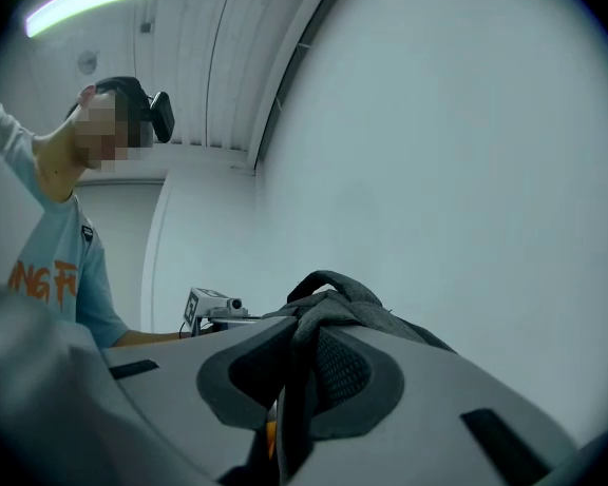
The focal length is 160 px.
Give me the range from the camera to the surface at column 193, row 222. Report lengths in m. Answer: 1.213 m
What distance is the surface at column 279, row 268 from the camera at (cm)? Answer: 130.1 cm
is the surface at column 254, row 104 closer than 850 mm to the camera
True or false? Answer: false
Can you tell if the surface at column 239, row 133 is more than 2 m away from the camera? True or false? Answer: false
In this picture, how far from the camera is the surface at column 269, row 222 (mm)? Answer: 1438 mm
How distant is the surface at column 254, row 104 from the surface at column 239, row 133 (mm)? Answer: 337 mm
